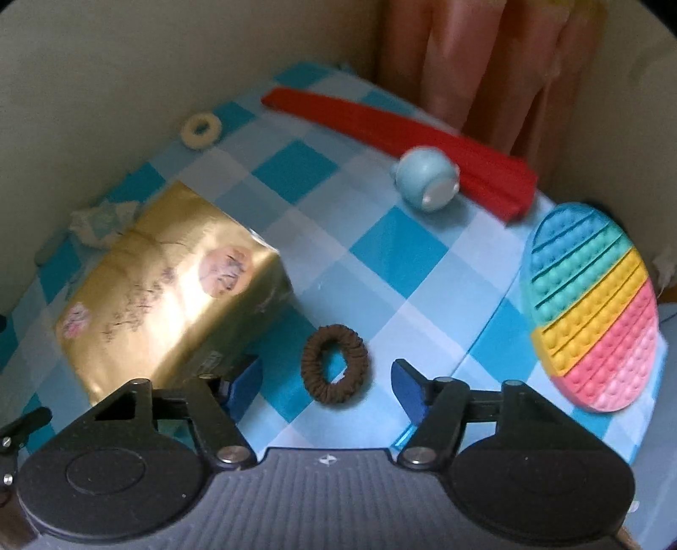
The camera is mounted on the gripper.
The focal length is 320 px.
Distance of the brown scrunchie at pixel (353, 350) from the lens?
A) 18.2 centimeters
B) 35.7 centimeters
A

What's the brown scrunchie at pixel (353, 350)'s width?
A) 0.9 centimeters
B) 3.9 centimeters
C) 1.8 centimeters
B

